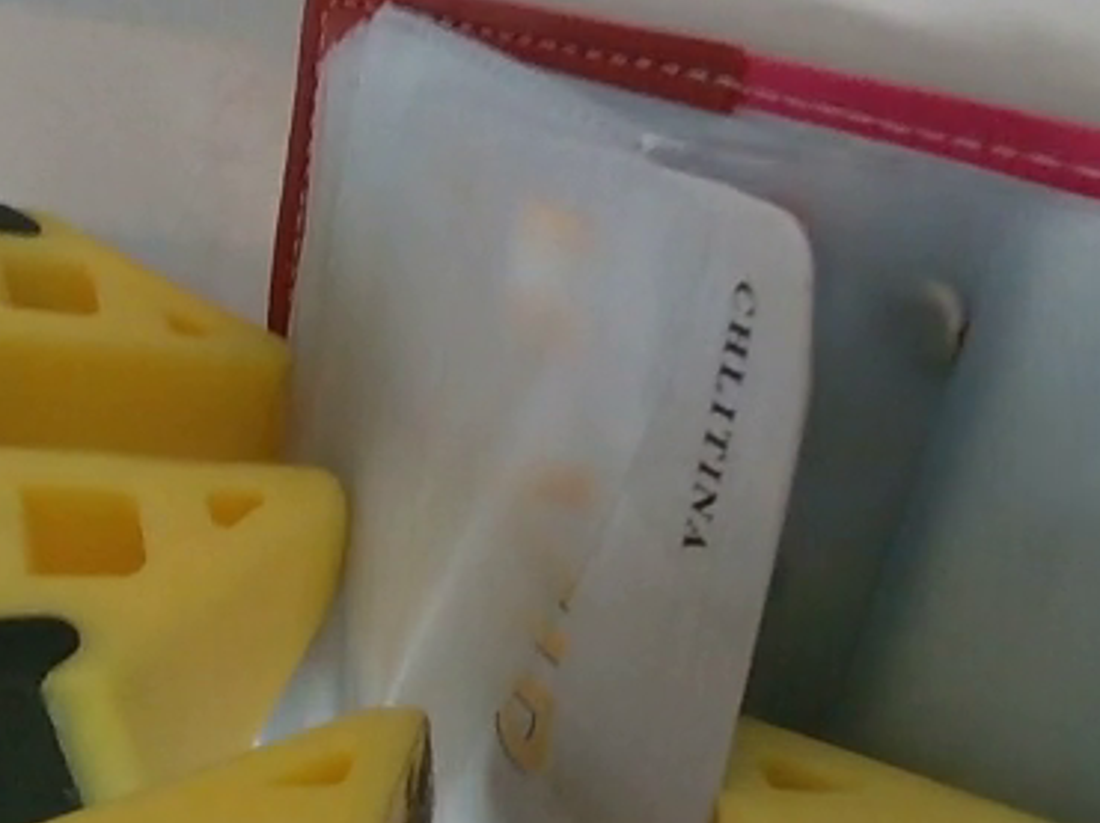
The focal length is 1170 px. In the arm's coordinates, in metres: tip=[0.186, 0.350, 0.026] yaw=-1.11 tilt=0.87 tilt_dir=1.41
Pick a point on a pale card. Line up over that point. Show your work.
Pale card: pixel (637, 497)
Where the gripper would land: (558, 765)
Error right in the picture: about 0.012 m
Error up in the picture: about 0.023 m
Picture right, in the arm's axes = (cos(yaw), sin(yaw)) = (cos(-1.11), sin(-1.11)) = (0.445, -0.896)
Picture up, in the arm's axes = (-sin(yaw), cos(yaw)) = (0.896, 0.445)
Move = error right * picture right + error up * picture up = 0.012 * (0.445, -0.896) + 0.023 * (0.896, 0.445) = (0.026, -0.001) m
Goal = tip + move = (0.186, 0.350) + (0.026, -0.001) = (0.212, 0.349) m
Distance to move = sqrt(0.026^2 + (-0.001)^2) = 0.026 m
Lined up to begin with (within 0.02 m)? 0.026 >= 0.02, so no
